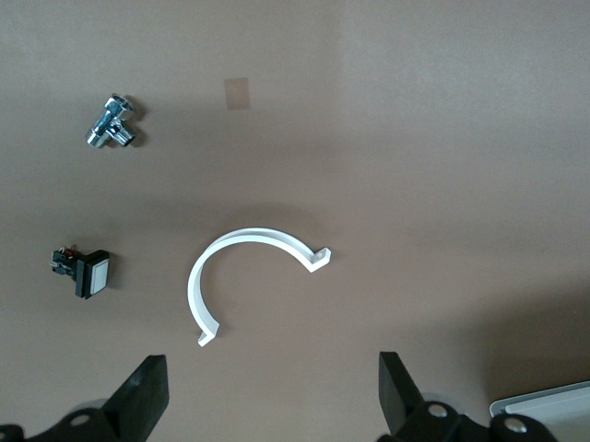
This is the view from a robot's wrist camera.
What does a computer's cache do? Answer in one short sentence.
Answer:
It keeps recently or often used data close at hand so it can be fetched faster.
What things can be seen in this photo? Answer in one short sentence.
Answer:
A shiny metal fitting, a black switch-like part with a white face, a white curved piece, black gripper fingers and the corner of a pale object lie on or over a plain brownish surface.
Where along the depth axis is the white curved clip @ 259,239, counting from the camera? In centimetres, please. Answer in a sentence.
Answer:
The distance between the camera and the white curved clip @ 259,239 comes out to 38.8 cm.
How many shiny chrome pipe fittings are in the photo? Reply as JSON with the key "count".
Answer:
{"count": 1}
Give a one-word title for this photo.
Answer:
Parts
